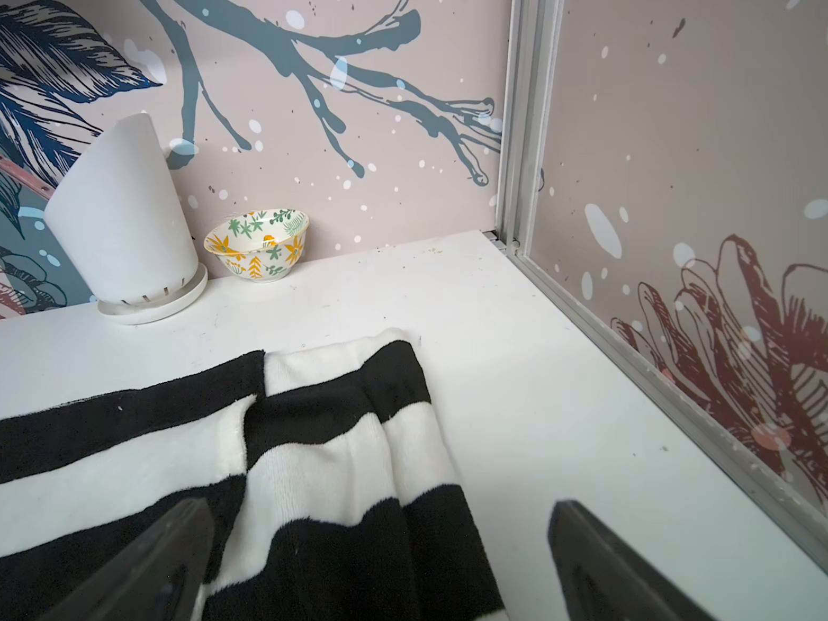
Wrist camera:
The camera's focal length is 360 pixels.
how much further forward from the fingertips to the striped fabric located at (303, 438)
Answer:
12.7 centimetres along the approach axis.
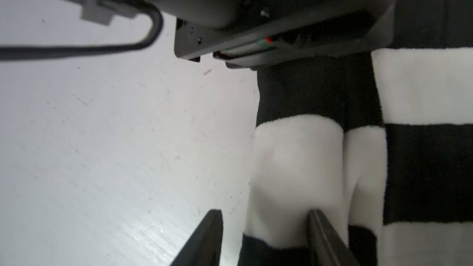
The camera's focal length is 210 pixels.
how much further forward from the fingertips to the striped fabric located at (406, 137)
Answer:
5.9 centimetres along the approach axis.
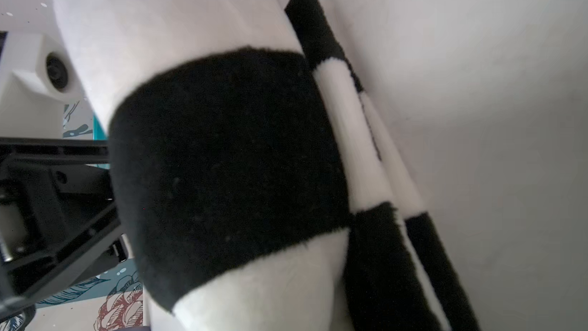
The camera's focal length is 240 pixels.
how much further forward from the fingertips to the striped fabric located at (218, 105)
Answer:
0.7 centimetres along the approach axis.
